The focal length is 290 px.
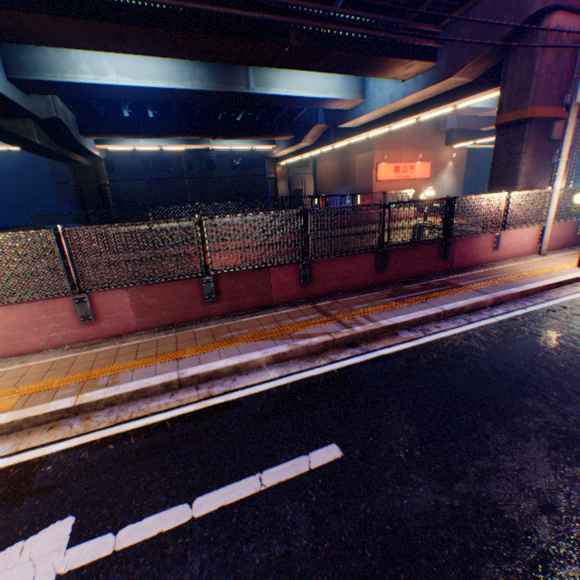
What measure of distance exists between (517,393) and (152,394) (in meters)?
5.29

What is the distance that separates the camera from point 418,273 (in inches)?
340

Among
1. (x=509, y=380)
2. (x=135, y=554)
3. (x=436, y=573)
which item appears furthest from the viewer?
(x=509, y=380)

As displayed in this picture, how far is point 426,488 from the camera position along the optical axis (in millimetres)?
2855

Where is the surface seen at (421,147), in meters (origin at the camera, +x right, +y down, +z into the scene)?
(13.39, -14.50, 29.45)

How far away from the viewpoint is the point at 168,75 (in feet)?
46.0

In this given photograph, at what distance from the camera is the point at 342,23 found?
15.4ft

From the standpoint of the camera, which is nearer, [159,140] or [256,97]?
[256,97]

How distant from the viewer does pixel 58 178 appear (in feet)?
127

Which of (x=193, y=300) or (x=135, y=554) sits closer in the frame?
(x=135, y=554)

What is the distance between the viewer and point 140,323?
20.0 ft

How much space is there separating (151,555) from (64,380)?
11.0 ft

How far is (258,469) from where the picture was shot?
124 inches

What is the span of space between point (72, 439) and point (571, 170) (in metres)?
17.8

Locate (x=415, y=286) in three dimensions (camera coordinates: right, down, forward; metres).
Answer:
(3.45, -0.09, 7.97)

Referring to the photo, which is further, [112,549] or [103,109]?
[103,109]

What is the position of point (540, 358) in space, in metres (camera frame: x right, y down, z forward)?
(4.17, 1.14, 4.82)

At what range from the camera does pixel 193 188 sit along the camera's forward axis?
151 ft

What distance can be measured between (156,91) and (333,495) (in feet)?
59.5

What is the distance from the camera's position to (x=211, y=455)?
3.37 meters

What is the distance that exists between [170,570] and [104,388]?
2.84 metres

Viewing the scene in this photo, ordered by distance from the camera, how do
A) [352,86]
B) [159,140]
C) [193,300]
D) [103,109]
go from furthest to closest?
[159,140] → [103,109] → [352,86] → [193,300]

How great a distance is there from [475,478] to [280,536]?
200 centimetres
